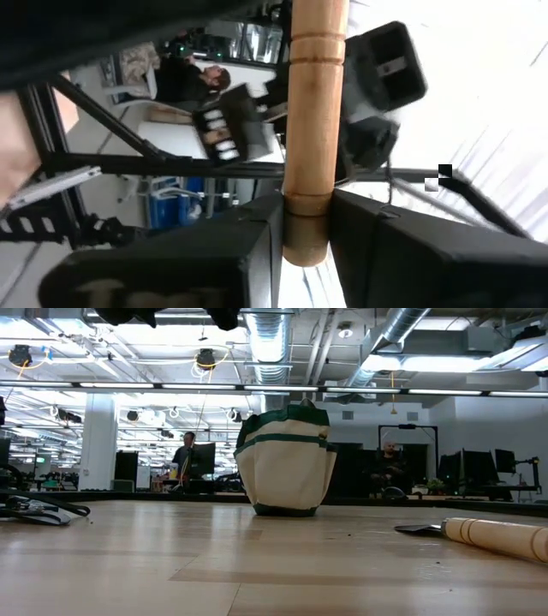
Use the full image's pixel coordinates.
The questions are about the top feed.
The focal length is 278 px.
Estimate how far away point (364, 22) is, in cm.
377.8
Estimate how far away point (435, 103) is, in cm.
260.2
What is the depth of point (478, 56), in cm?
219.2
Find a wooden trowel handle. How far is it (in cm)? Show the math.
Pixel: (314, 103)
Opposite edges: (287, 131), (337, 133)
Span in pixels = √((337 - 287)² + (133 - 131)²) = 50 px
True span ≈ 1.7 cm
Depth = focal length · true span / span in pixels = 278 · 1.7 / 50 = 9.5 cm
